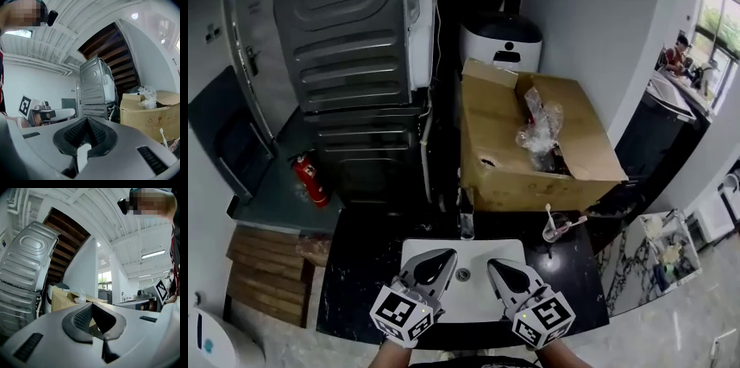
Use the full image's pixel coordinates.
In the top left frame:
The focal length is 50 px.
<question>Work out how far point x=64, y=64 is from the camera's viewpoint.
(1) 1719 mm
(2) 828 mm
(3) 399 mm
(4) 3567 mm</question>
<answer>1</answer>
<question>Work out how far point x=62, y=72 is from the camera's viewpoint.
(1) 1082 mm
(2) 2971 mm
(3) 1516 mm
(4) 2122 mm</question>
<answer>4</answer>
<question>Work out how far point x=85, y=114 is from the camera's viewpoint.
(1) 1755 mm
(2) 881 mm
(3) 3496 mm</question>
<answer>2</answer>
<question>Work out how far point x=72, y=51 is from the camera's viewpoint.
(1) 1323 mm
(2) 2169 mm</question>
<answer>1</answer>
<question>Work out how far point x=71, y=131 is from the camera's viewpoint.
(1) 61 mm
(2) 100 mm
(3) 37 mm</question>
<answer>1</answer>
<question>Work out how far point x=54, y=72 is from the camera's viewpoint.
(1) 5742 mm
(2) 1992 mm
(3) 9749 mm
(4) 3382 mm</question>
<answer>2</answer>
